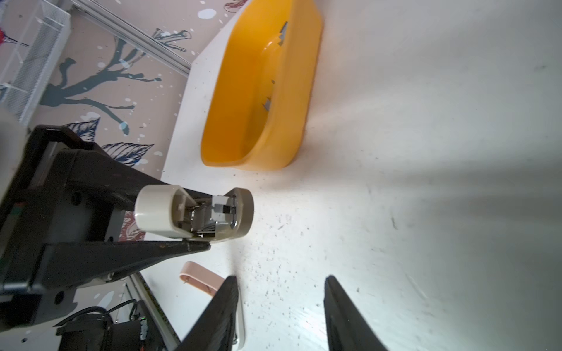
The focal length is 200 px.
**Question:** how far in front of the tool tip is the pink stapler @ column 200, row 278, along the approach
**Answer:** Approximately 9.4 centimeters

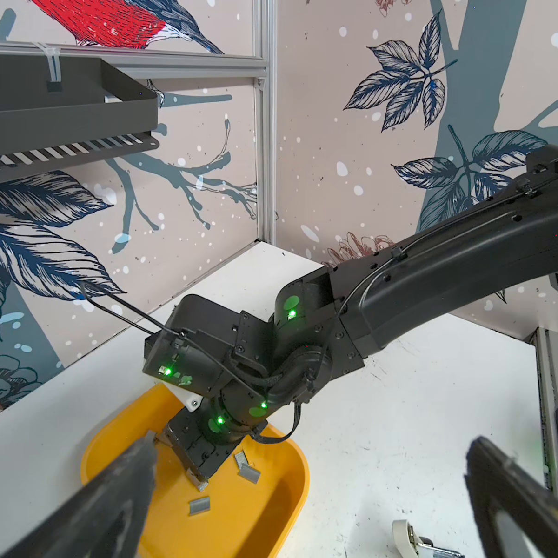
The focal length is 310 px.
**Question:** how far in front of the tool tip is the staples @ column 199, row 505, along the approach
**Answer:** Approximately 15.9 centimeters

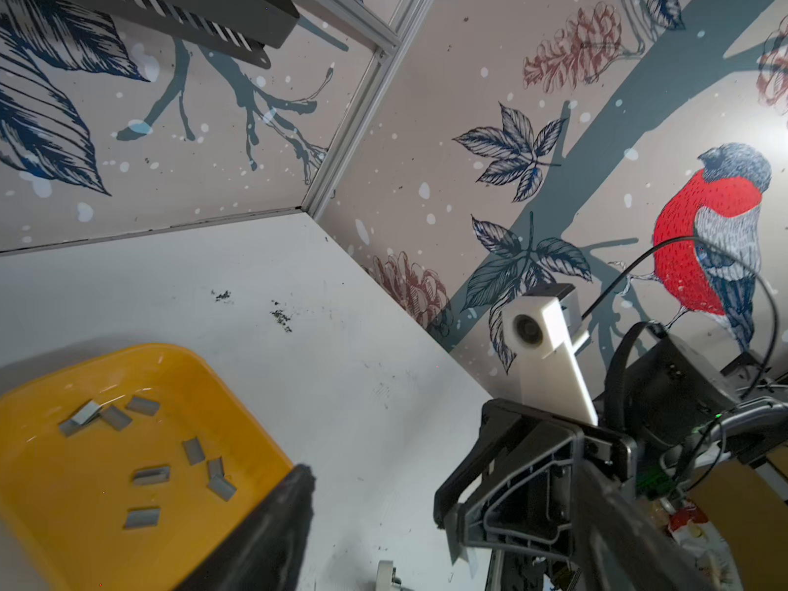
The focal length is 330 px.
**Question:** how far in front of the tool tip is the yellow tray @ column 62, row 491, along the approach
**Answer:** Approximately 12.7 centimeters

